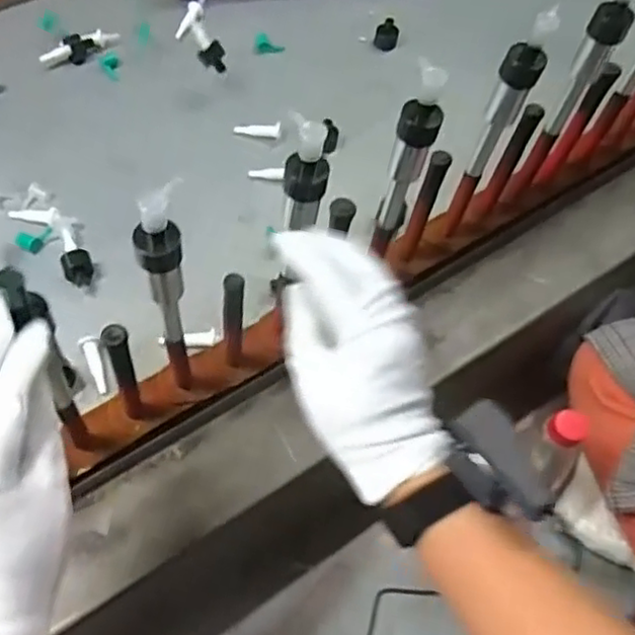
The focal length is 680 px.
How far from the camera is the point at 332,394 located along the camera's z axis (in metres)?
0.418

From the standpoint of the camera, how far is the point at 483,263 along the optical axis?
0.730m

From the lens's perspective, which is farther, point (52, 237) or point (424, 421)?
point (52, 237)

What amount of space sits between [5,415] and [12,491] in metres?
0.039

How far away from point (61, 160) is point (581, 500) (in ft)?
2.307

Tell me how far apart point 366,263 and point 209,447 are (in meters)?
0.260

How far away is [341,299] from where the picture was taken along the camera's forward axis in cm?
41.9

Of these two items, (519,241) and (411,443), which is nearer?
(411,443)

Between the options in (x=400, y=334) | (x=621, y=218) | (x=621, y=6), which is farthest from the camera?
(x=621, y=218)

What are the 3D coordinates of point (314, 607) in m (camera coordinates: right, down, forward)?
(-0.004, 0.291, 0.679)

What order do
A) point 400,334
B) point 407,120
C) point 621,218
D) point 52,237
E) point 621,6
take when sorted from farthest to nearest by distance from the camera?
1. point 621,218
2. point 52,237
3. point 621,6
4. point 407,120
5. point 400,334

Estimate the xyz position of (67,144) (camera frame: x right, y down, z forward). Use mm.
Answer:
(-300, -208, 789)

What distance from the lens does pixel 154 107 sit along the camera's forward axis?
0.808 metres

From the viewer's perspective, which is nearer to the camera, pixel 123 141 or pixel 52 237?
pixel 52 237

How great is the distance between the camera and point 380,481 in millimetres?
414

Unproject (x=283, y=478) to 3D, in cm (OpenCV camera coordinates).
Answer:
(-3.1, 14.0, 58.6)

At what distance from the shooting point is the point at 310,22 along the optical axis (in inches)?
35.26

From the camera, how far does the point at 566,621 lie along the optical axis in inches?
14.27

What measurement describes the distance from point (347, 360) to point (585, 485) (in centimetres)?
47.9

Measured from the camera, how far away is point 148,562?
1.778 ft

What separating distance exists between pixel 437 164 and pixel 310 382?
0.842 feet

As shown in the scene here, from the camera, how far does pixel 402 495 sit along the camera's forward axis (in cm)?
40.3

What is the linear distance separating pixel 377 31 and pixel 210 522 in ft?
2.097
